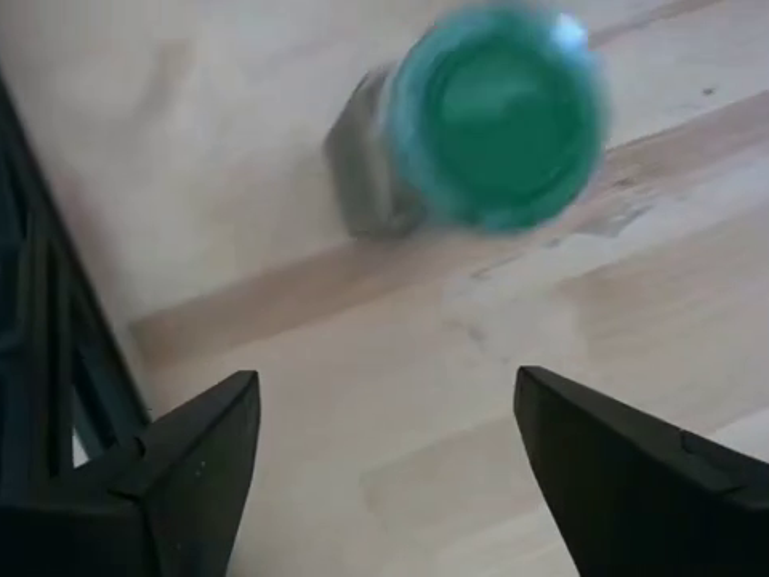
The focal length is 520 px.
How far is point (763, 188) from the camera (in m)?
0.215
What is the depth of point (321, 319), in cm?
20.3
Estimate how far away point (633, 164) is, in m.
0.208
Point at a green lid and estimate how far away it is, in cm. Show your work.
Pixel: (494, 106)
Edge pixels: (387, 130), (603, 106)
Size in pixels = √((603 − 387)² + (130 − 106)²) = 217 px
Physical size ≈ 4.1 cm
Depth = focal length × physical size ÷ size in pixels = 520 × 4.1 ÷ 217 = 9.8 cm
